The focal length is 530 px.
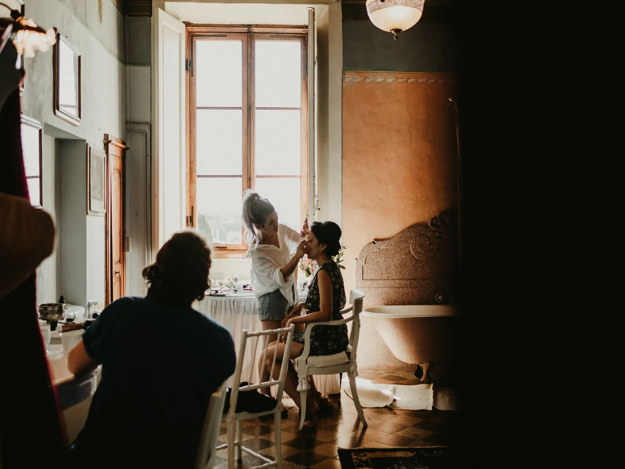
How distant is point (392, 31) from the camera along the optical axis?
4172mm

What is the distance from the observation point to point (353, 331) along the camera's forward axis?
12.3ft

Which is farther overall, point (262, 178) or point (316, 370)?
point (262, 178)

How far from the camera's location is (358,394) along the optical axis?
14.2 ft

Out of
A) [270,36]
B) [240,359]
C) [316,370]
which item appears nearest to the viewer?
[240,359]

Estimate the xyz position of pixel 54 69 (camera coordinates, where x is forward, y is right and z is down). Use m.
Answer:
(3.68, -1.79, -1.14)

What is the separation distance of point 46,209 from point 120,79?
189cm

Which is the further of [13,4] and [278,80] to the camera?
[278,80]

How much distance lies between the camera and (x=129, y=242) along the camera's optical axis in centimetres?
536

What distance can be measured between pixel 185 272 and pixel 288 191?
440 cm

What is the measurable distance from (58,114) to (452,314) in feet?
12.7

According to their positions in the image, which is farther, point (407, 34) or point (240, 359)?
point (407, 34)

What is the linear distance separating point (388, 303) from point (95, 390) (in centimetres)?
404

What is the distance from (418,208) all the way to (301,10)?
2438 mm

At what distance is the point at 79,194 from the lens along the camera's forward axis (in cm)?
412

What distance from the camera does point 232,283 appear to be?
4808mm

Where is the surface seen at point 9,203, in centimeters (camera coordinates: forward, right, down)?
(87, -50, -5)

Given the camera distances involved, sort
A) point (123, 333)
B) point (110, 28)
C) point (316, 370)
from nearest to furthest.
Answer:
point (123, 333) < point (316, 370) < point (110, 28)

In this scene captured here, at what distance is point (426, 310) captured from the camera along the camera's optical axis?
5310 millimetres

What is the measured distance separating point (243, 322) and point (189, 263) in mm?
2577

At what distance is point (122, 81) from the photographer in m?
5.22

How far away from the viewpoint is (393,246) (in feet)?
18.0

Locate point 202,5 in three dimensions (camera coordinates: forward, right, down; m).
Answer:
(5.57, -1.16, -2.40)
